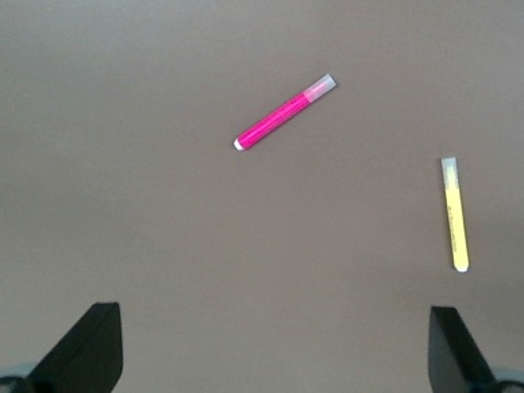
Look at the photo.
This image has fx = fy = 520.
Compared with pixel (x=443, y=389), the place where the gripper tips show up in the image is higher.
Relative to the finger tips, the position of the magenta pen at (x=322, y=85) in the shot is higher.
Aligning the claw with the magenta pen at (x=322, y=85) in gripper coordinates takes 0.022 metres right and 0.057 metres up.
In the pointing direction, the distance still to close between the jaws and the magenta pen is 0.436 metres.
